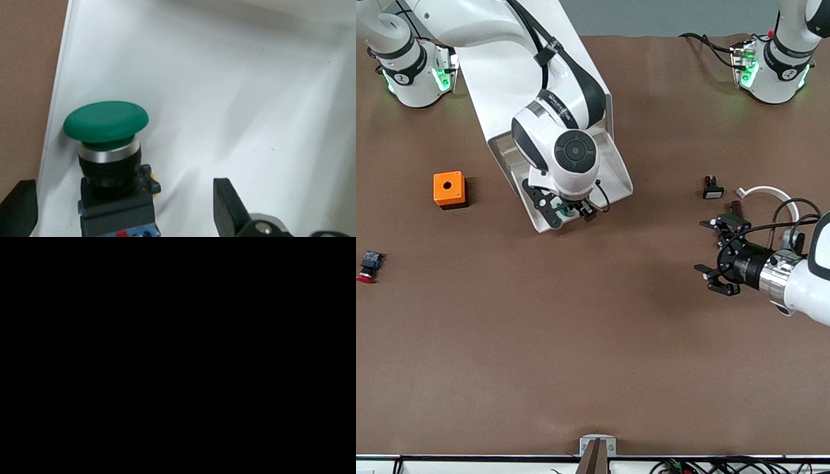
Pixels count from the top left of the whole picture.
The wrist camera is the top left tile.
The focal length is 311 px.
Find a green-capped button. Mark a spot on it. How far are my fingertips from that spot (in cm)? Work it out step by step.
Where the fingertips would meet: pixel (124, 185), depth ~ 16.4 cm
Green-capped button: pixel (105, 122), depth ~ 14.5 cm
Ahead = object depth - fingertip depth = 14.5 - 16.4 = -1.9 cm
Right of the fingertips ~ -0.7 cm
Down from the fingertips ~ -3.7 cm
Straight-line distance = sqrt(ahead**2 + right**2 + down**2) = sqrt((-1.9)**2 + (-0.7)**2 + (-3.7)**2) = 4.2 cm
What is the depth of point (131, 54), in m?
0.165
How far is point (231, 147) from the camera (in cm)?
19.1
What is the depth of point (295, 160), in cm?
19.9
